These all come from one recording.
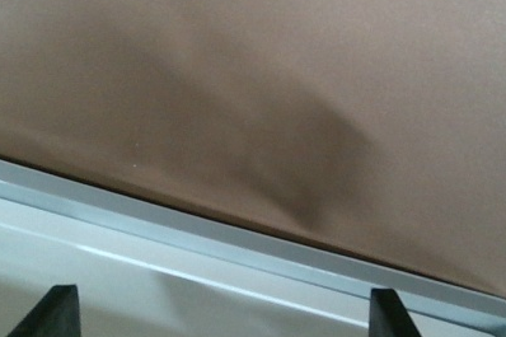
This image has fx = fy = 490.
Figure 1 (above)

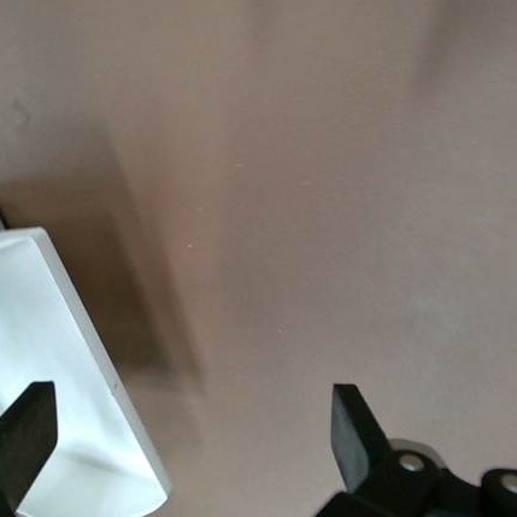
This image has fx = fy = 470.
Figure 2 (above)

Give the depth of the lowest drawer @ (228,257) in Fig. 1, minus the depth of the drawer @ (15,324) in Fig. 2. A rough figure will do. -202 millimetres
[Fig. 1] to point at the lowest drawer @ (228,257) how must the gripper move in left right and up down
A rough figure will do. right 0 millimetres / up 13 millimetres
